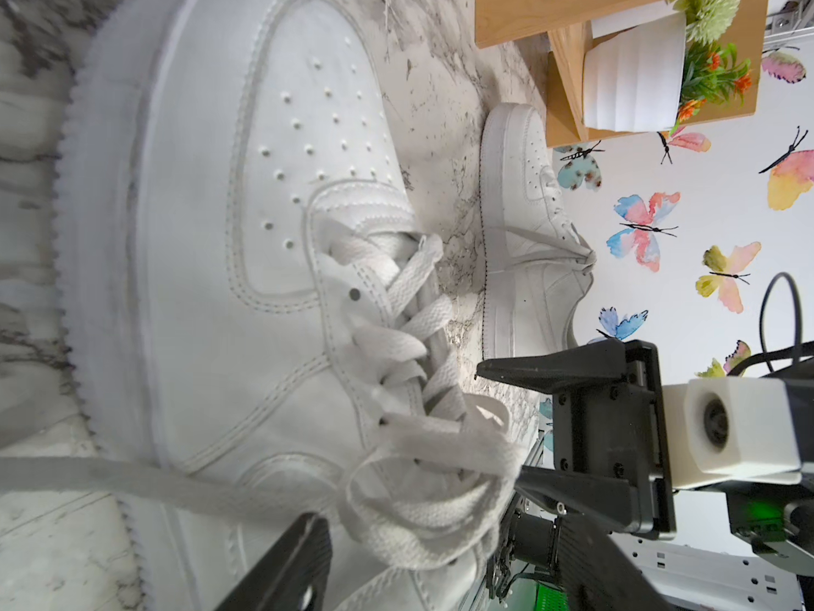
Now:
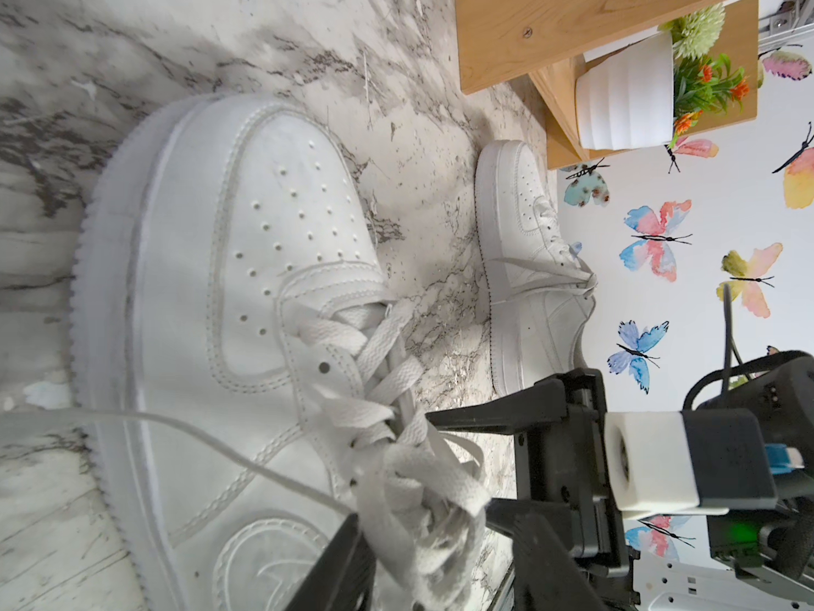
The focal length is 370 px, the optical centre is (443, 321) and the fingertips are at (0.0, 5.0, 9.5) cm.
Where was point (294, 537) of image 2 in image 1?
[317, 477]
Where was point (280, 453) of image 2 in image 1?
[303, 384]
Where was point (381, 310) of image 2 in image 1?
[412, 243]
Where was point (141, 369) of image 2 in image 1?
[145, 274]
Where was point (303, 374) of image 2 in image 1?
[332, 297]
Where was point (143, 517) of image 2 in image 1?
[140, 446]
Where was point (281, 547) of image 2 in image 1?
[303, 487]
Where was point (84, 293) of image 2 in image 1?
[73, 175]
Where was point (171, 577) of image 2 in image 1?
[170, 516]
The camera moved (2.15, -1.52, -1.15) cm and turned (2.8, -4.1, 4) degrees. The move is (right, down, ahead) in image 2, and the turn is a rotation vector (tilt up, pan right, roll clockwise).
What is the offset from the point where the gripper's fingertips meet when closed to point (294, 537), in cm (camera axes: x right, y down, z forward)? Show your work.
Match in image 1: (317, 477)
Lens distortion: small
Without the rotation = (317, 477) rotated by (-2.8, 4.1, -4) degrees = (355, 503)
Parallax in x = 355 - 294 = 61 px
Pixels from centre = 355 - 443 = -88 px
Depth = (focal length * move right - pixels from centre * move ahead) / parallax = (370 * 2.15 - (-88) * (-1.15)) / 61 = (795.5 - 101.2) / 61 = 694.3 / 61 = 11.4 cm
Right of the camera ~ -4.6 cm
Down from the camera ~ 6.2 cm
Offset = (right, down, depth) - fingertips = (-4.6, 6.2, 11.4) - (0.0, 5.0, 9.5) = (-4.6, 1.2, 1.9) cm
If I closed now, would that point be between the fingertips? no
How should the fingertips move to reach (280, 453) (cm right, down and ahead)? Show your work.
Match in image 1: (303, 384)
Lens distortion: small
Without the rotation = (303, 384) rotated by (-2.8, 4.1, -4) degrees = (337, 410)
Parallax in x = 337 - 280 = 57 px
Pixels from centre = 337 - 443 = -106 px
Depth = (focal length * move right - pixels from centre * move ahead) / parallax = (370 * 2.15 - (-106) * (-1.15)) / 57 = (795.5 - 121.9) / 57 = 673.6 / 57 = 11.8 cm
Right of the camera ~ -5.2 cm
Down from the camera ~ 4.0 cm
Offset = (right, down, depth) - fingertips = (-5.2, 4.0, 11.8) - (0.0, 5.0, 9.5) = (-5.2, -1.0, 2.3) cm
If I closed now, would that point be between the fingertips? no
